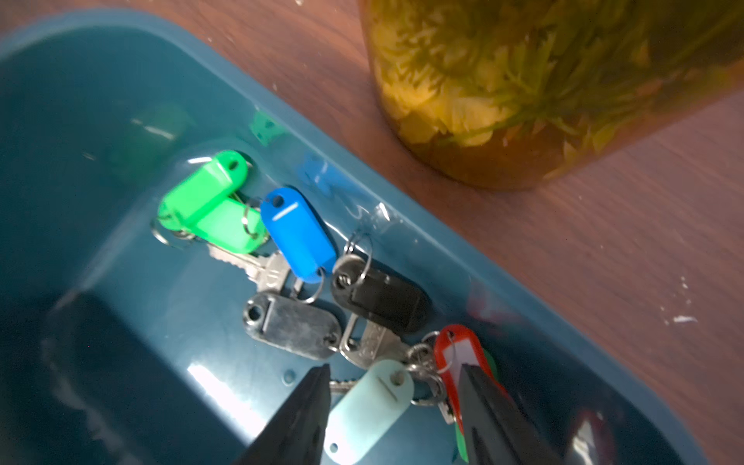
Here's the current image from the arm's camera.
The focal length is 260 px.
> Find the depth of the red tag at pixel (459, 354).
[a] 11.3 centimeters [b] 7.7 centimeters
a
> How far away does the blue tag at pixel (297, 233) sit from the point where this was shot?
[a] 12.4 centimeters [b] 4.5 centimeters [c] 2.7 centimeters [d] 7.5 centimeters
a
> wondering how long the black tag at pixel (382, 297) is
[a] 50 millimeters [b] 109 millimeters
a
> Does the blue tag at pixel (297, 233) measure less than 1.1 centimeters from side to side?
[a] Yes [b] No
b
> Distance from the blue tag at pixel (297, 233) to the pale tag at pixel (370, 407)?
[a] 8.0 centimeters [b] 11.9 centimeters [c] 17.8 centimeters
a
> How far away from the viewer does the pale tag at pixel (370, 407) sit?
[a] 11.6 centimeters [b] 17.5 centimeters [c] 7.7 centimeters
a
